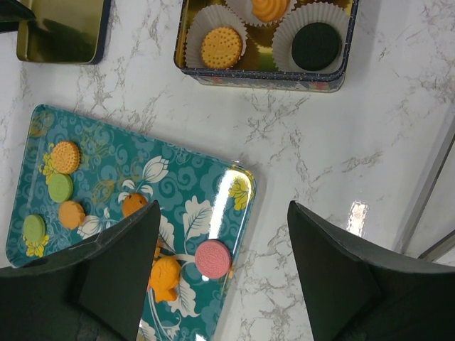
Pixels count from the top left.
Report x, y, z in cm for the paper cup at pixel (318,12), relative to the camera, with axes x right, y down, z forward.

(8.9, -15.4, 26.7)

